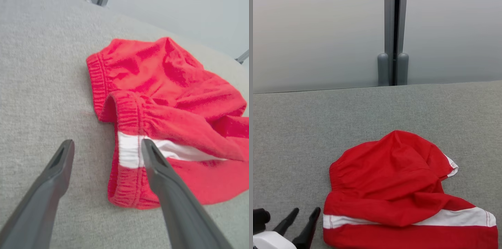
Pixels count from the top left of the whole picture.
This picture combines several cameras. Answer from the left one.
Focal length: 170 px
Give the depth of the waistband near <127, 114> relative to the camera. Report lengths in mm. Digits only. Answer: 139
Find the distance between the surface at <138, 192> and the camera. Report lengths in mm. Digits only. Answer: 131
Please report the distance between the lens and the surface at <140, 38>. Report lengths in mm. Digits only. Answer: 324
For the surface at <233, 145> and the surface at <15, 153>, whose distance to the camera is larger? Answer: surface at <233, 145>
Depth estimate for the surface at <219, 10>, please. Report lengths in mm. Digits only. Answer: 804
